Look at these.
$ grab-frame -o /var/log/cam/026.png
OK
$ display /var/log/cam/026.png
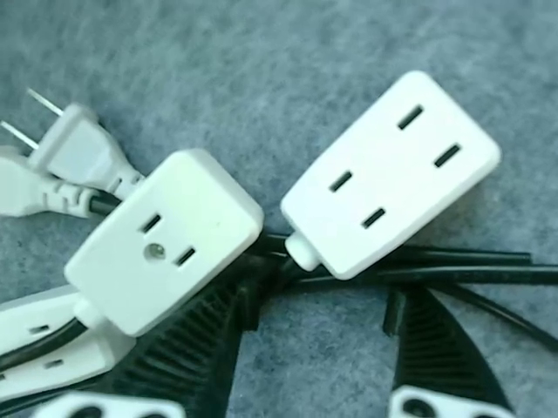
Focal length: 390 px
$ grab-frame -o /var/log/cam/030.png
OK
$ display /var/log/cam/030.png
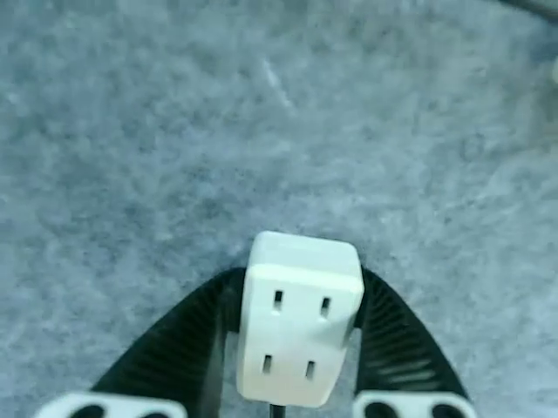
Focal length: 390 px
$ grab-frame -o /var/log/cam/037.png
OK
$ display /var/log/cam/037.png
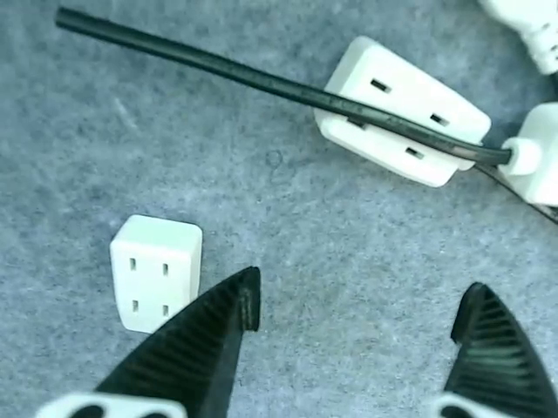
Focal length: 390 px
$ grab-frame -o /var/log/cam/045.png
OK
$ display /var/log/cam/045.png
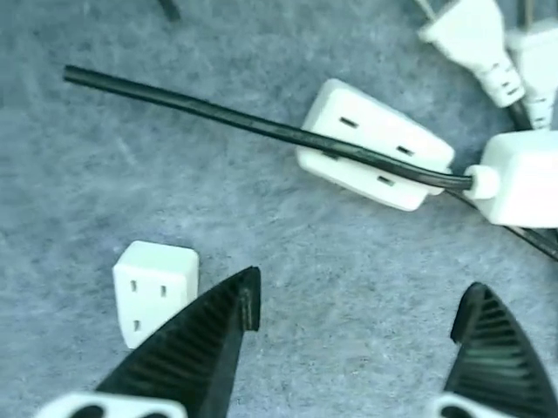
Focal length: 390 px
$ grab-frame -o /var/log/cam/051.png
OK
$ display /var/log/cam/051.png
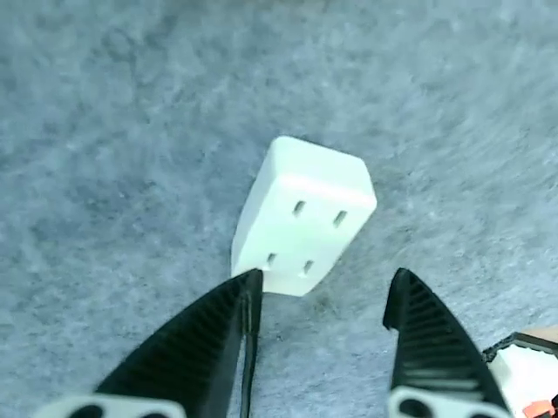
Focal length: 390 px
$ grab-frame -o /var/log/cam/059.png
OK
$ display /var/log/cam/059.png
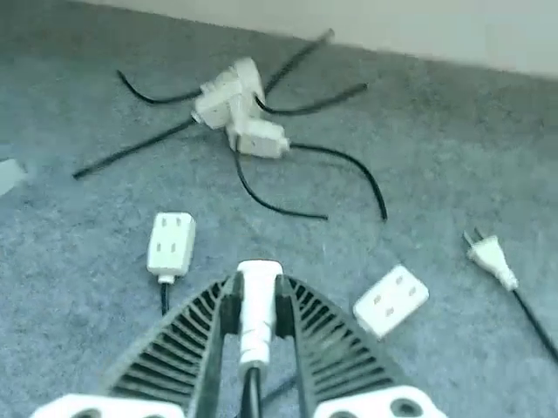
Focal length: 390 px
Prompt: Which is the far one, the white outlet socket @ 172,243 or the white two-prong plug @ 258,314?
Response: white outlet socket

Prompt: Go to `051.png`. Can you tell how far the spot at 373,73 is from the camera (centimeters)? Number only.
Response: 10.1

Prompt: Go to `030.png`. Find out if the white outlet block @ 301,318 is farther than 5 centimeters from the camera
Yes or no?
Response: Yes

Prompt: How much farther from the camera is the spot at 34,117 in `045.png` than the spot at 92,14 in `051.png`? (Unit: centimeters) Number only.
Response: 6.4

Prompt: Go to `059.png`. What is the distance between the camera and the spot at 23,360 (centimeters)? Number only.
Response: 29.1

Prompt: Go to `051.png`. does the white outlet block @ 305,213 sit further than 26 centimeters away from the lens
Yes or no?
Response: No

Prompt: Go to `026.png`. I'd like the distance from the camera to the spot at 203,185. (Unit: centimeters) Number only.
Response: 12.1

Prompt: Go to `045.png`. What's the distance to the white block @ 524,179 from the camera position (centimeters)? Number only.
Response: 13.0

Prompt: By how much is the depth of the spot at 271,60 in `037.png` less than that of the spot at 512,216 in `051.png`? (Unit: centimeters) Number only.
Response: 3.0

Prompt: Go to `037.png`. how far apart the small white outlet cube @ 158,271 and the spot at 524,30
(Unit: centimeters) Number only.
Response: 14.8

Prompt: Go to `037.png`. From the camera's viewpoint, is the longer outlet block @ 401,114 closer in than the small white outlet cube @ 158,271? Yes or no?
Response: Yes

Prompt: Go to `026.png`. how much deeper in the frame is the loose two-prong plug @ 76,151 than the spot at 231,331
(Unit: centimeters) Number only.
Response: 5.4

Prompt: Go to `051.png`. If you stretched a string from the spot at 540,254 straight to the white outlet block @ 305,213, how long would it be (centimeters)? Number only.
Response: 13.4

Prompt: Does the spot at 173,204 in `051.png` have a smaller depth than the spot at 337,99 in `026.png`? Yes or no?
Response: Yes

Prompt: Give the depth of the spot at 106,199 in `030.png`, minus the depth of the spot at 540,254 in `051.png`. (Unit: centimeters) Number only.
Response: -7.6

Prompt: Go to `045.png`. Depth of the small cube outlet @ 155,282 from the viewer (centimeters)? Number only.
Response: 16.2

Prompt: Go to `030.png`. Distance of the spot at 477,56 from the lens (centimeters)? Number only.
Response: 8.9

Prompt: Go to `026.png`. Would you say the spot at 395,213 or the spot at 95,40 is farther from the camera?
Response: spot at 95,40

